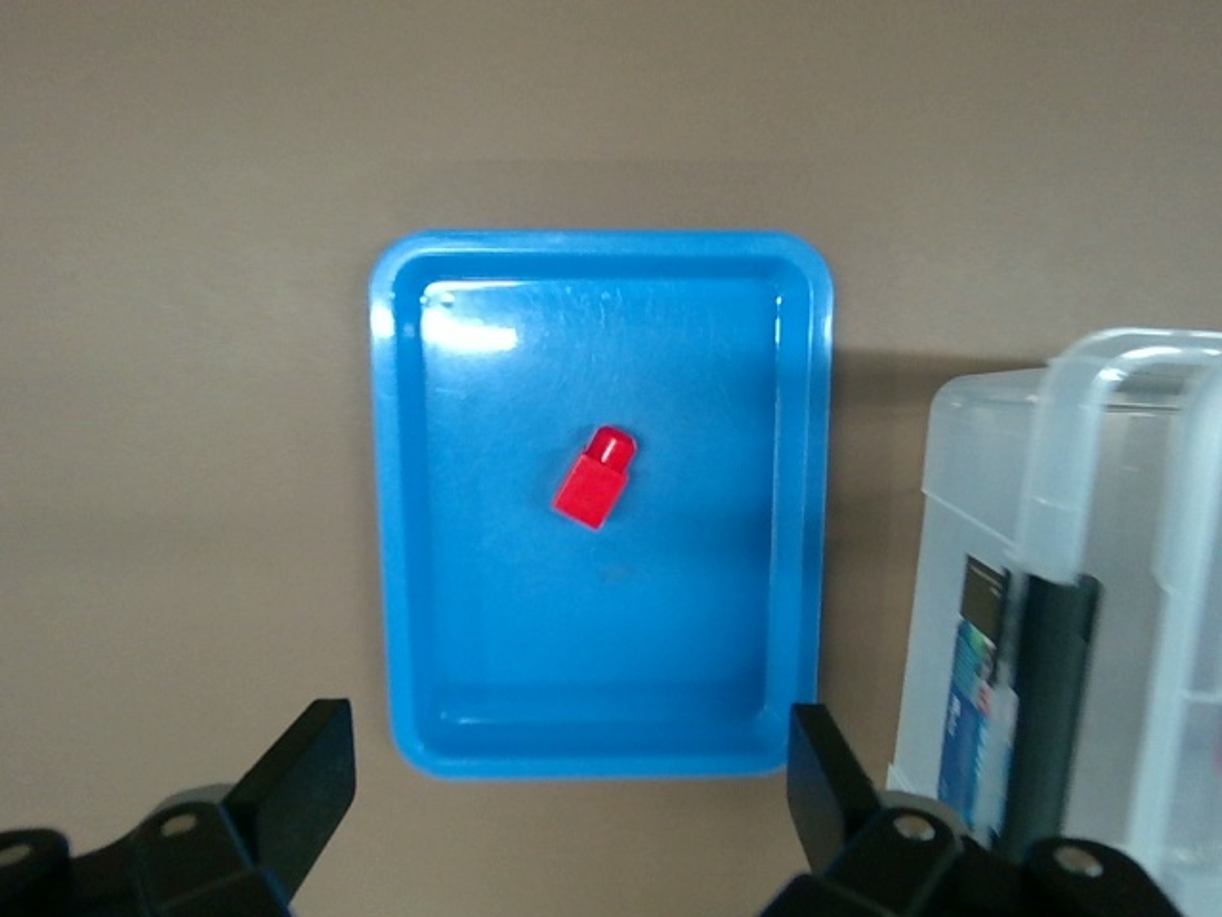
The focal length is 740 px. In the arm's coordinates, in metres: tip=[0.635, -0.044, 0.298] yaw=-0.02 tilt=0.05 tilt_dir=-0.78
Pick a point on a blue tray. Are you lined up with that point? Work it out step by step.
Blue tray: at (405, 575)
Where the gripper would land: (584, 516)
Error right in the image ≈ -0.109 m
Error up in the image ≈ -0.036 m
Image right, in the arm's axes = (cos(yaw), sin(yaw)) = (cos(-0.02), sin(-0.02)) = (1.000, -0.020)
Image up, in the arm's axes = (-sin(yaw), cos(yaw)) = (0.020, 1.000)
Move = error right × image right + error up × image up = -0.109 × (1.000, -0.020) + (-0.036) × (0.020, 1.000) = (-0.110, -0.034) m
Target = tip + move = (0.635, -0.044) + (-0.110, -0.034) = (0.525, -0.078) m
Length of the move = √((-0.110)² + (-0.034)²) = 0.115 m
Lined up (within 0.02 m)? 0.115 ≥ 0.02, so no
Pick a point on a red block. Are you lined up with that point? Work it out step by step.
Red block: at (596, 476)
Where the gripper would land: (584, 516)
Error right in the image ≈ 0.009 m
Error up in the image ≈ 0.023 m
Image right, in the arm's axes = (cos(yaw), sin(yaw)) = (cos(-0.02), sin(-0.02)) = (1.000, -0.020)
Image up, in the arm's axes = (-sin(yaw), cos(yaw)) = (0.020, 1.000)
Move = error right × image right + error up × image up = 0.009 × (1.000, -0.020) + 0.023 × (0.020, 1.000) = (0.009, 0.023) m
Target = tip + move = (0.635, -0.044) + (0.009, 0.023) = (0.644, -0.021) m
Length of the move = √(0.009² + 0.023²) = 0.025 m
Lined up (within 0.02 m)? 0.025 ≥ 0.02, so no
